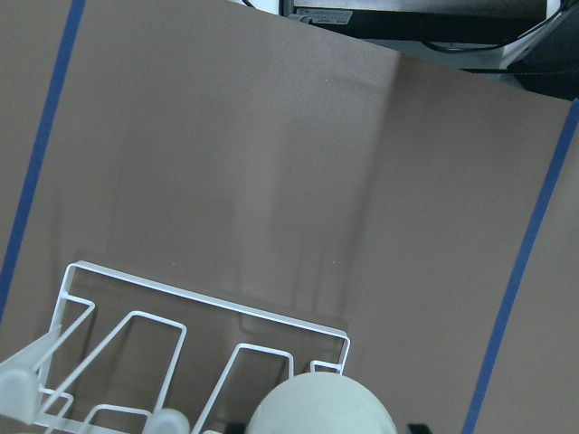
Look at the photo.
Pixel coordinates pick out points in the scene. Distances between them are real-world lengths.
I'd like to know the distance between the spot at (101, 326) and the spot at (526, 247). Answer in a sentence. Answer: A string stretched from the spot at (101, 326) to the spot at (526, 247) would measure 35.3cm.
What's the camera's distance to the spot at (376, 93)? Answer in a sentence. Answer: In this image, the depth of the spot at (376, 93) is roughly 33.6cm.
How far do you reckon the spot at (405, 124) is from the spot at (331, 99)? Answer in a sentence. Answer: The distance separating the spot at (405, 124) and the spot at (331, 99) is roughly 6.3cm.
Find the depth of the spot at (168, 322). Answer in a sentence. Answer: Judging by eye, the spot at (168, 322) is 33.4cm from the camera.
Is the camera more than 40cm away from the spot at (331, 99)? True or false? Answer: False
